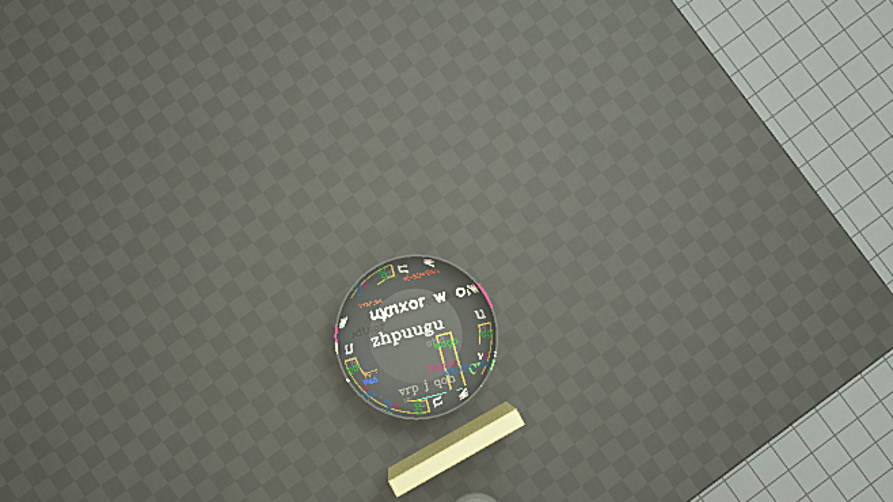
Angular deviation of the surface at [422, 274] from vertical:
48°
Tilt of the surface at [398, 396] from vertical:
47°
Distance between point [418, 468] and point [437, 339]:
10 centimetres
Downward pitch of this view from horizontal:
86°
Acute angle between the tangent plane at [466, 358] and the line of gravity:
53°
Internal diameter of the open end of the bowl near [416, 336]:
10 centimetres
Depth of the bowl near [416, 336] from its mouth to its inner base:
3 centimetres
